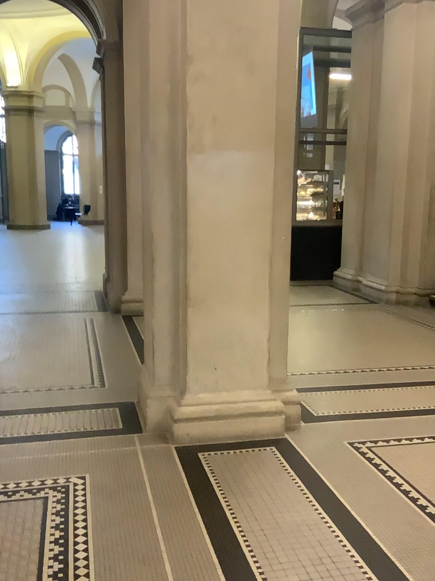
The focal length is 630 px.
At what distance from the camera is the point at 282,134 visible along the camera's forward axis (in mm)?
3922

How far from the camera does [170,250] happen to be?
12.4 ft

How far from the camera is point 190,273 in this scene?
376 cm

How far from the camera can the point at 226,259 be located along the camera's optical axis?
378 centimetres

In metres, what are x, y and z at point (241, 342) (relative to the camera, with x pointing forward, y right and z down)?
(3.91, 0.15, 0.32)

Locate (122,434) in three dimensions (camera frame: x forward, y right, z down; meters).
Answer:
(3.96, -0.59, 0.90)

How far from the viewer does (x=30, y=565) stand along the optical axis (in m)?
2.56

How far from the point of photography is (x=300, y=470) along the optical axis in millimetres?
3471

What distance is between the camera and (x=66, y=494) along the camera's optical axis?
3.15 metres

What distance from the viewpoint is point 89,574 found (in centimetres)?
250

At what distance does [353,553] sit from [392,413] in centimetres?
181

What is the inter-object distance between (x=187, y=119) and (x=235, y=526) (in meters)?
2.19

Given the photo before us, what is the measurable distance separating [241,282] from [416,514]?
1.61 meters

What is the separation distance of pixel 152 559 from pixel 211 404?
4.48 feet

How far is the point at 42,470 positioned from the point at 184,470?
30.2 inches

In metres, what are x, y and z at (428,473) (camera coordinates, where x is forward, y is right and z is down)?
(3.41, 1.14, 0.99)

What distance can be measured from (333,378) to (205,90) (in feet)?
7.99

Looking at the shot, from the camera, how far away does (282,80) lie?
3.85 meters
